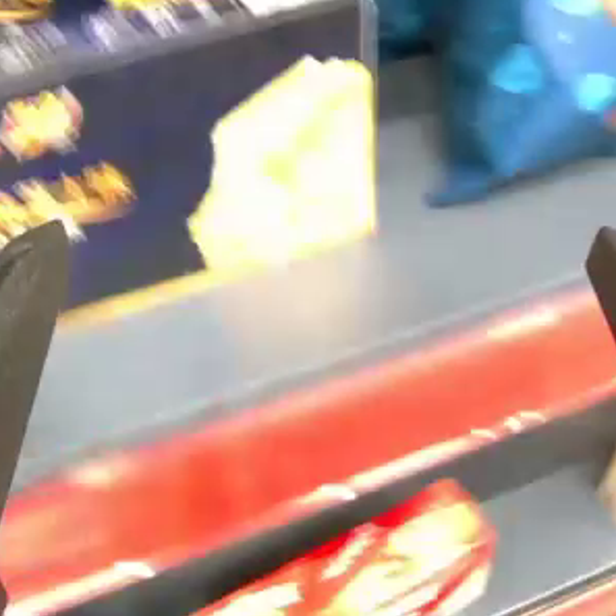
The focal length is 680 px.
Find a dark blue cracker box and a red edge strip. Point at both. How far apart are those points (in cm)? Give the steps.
Dark blue cracker box: pixel (160, 125), depth ~ 23.1 cm
Red edge strip: pixel (144, 507), depth ~ 23.8 cm
Difference across the image ~ 13.3 cm
Depth difference = 23.8 - 23.1 = 0.7 cm
Straight-line distance = sqrt(difference across the image**2 + depth difference**2) = sqrt(13.3**2 + 0.7**2) = 13.3 cm
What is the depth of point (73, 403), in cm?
24.6
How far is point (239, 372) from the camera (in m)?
0.25
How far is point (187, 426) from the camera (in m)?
0.24
